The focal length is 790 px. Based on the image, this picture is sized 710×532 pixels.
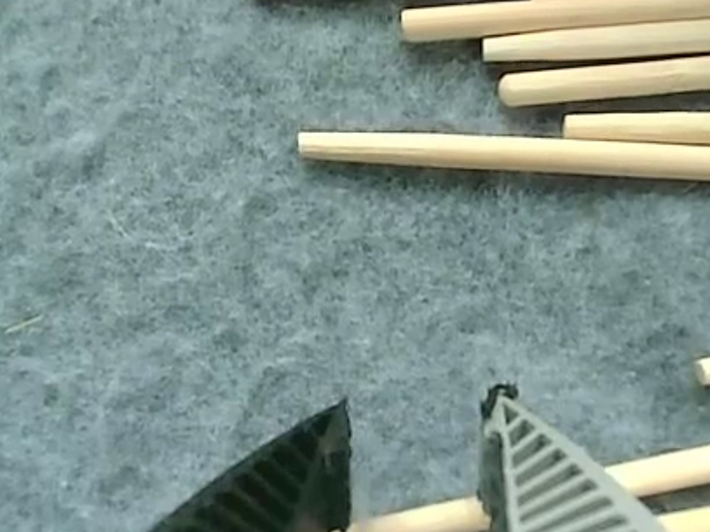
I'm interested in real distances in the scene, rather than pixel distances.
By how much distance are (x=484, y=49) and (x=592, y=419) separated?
0.065 meters

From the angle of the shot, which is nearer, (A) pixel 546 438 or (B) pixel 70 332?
(A) pixel 546 438

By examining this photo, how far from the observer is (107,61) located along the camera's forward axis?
0.147m

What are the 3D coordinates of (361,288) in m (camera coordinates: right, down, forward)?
(0.001, 0.004, 0.136)

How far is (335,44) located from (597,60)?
46mm

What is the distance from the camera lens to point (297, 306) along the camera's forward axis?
0.450ft

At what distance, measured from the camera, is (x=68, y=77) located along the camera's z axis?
0.148 metres

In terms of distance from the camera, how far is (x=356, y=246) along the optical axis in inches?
5.41

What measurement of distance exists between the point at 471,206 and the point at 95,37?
0.247 feet

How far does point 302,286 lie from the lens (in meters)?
0.137

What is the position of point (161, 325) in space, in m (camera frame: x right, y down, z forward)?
(-0.034, 0.010, 0.139)

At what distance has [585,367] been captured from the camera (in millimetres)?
130

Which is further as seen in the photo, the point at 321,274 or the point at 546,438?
the point at 321,274

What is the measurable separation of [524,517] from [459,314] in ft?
0.148

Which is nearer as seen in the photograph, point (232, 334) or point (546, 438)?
point (546, 438)

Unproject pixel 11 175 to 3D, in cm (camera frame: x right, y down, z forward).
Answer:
(-6.2, -1.6, 14.6)

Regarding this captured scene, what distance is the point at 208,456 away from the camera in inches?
5.30

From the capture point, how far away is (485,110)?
139mm

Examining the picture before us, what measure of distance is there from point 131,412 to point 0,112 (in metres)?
0.060

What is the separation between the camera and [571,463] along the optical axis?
10.4cm
